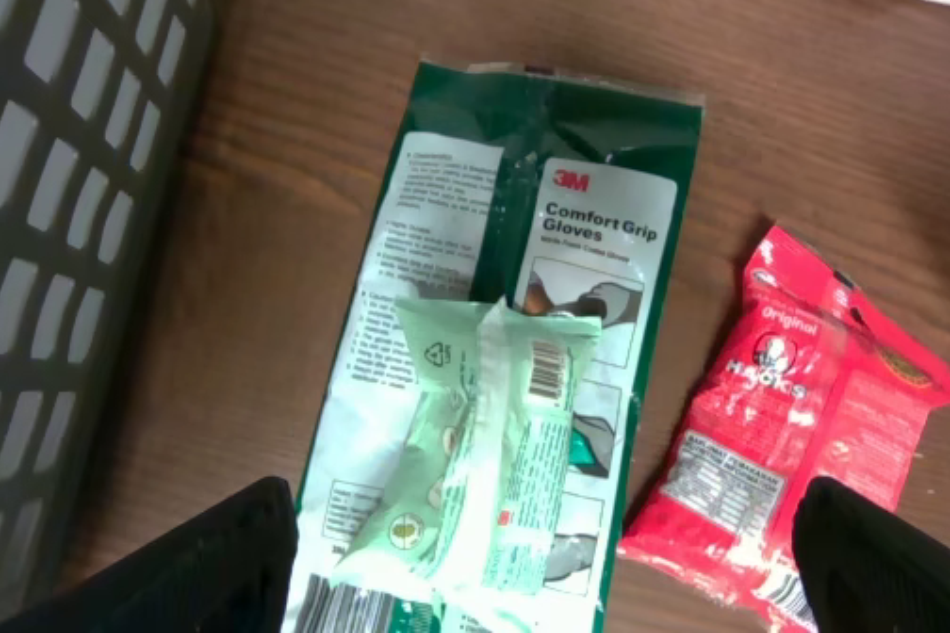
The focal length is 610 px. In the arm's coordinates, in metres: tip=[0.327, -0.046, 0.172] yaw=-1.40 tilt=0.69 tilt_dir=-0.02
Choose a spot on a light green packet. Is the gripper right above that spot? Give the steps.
Light green packet: at (453, 539)
Where the gripper would land: (480, 466)
Error right in the image ≈ -0.009 m
Error up in the image ≈ -0.026 m
Image right, in the arm's axes = (cos(yaw), sin(yaw)) = (cos(-1.40), sin(-1.40)) = (0.170, -0.985)
Image up, in the arm's axes = (-sin(yaw), cos(yaw)) = (0.985, 0.170)
Move = error right * image right + error up * image up = -0.009 * (0.170, -0.985) + (-0.026) * (0.985, 0.170) = (-0.027, 0.004) m
Goal = tip + move = (0.327, -0.046) + (-0.027, 0.004) = (0.300, -0.042) m
Length of the move = sqrt((-0.027)^2 + 0.004^2) = 0.027 m
Lined up (within 0.02 m)? 0.027 >= 0.02, so no
